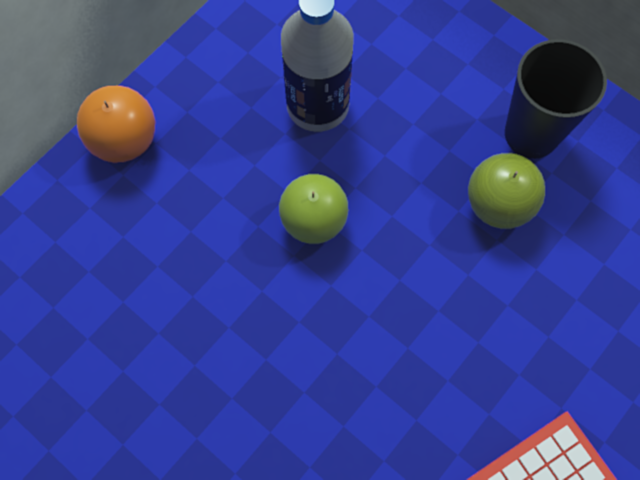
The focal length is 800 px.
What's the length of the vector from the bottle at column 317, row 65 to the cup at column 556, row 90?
25.6 centimetres
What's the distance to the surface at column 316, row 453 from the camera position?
73.3 centimetres
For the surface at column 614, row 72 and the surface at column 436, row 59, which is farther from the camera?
The surface at column 614, row 72
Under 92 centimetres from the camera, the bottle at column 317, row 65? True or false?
True
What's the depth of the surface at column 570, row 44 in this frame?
74.8 centimetres
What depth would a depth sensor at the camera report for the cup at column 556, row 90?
80.7 centimetres
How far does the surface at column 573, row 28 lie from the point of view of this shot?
124.4 centimetres
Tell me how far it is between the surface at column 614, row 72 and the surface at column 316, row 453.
83.9 centimetres
